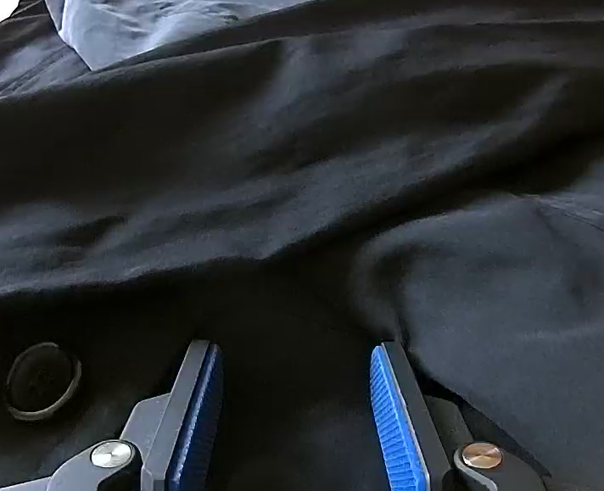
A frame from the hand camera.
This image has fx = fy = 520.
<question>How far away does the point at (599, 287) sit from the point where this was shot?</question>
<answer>Close to 104 mm.</answer>
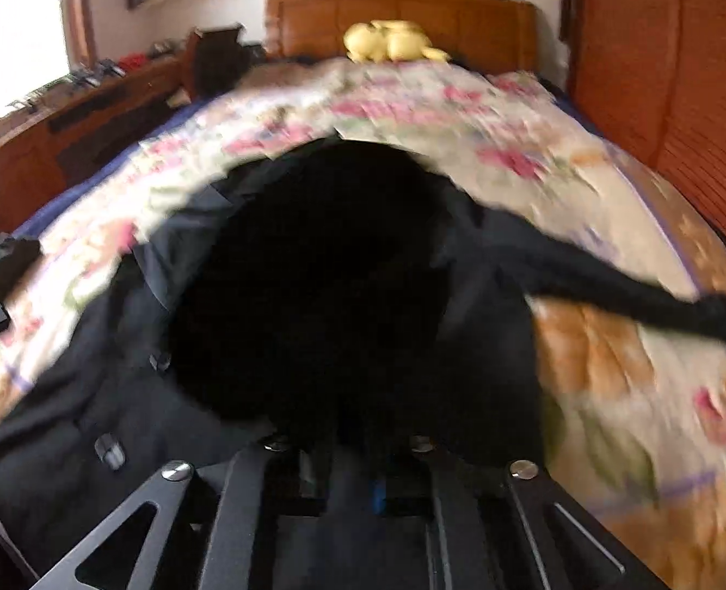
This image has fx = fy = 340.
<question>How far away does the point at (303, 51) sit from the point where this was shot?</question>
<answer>Close to 1430 mm.</answer>
